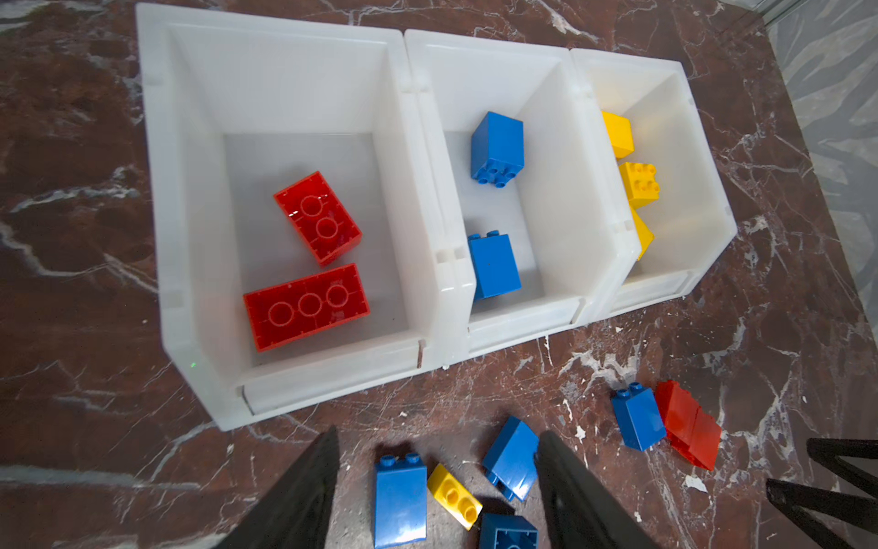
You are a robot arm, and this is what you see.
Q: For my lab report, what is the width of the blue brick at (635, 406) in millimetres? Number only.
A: 36
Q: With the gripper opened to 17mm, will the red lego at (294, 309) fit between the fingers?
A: no
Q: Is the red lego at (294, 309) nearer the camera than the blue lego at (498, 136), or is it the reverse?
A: red lego
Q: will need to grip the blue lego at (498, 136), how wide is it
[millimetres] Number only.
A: 42
